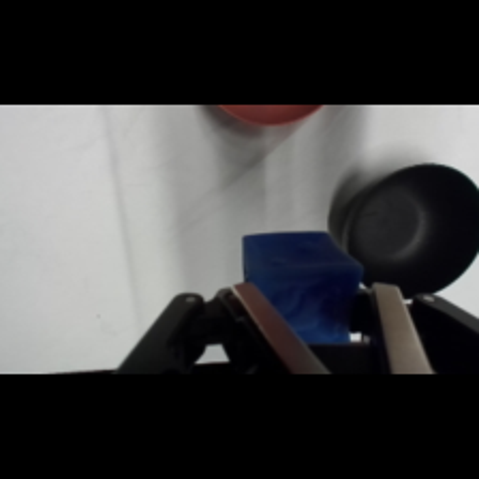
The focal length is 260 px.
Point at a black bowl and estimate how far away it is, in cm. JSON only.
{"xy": [415, 229], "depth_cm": 38.4}
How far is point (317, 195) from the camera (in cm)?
36.9
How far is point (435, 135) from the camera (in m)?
0.353
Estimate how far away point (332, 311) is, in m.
0.124
